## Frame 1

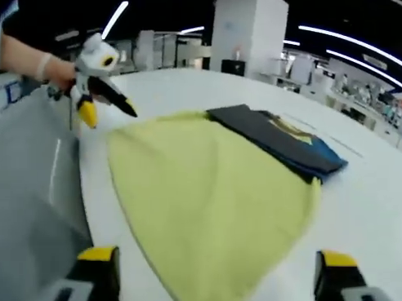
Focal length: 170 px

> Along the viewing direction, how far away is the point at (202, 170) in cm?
About 23.0 centimeters
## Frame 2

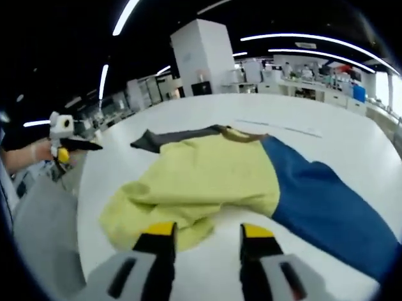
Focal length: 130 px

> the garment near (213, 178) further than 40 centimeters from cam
No
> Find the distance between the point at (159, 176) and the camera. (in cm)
About 21.7 centimeters
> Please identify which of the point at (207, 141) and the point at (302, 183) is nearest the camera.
The point at (302, 183)
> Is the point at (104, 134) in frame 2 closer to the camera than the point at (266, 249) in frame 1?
No
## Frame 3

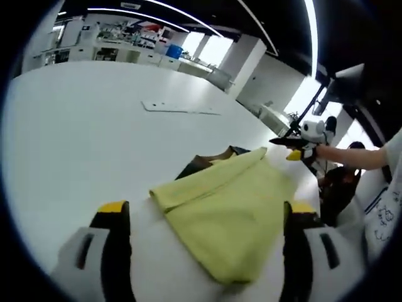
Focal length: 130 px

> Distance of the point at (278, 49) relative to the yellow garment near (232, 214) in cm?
About 514.7 centimeters
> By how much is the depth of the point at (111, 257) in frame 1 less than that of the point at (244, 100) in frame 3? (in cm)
469.1 centimeters
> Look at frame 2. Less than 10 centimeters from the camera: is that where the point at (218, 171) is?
No
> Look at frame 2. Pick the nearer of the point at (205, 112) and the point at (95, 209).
The point at (95, 209)
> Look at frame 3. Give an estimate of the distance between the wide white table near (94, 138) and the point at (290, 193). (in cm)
About 47.8 centimeters
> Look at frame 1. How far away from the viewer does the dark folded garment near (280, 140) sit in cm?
About 31.5 centimeters
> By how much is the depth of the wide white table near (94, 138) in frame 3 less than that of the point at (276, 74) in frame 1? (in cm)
219.6 centimeters
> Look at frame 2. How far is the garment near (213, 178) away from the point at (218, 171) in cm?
About 1.9 centimeters
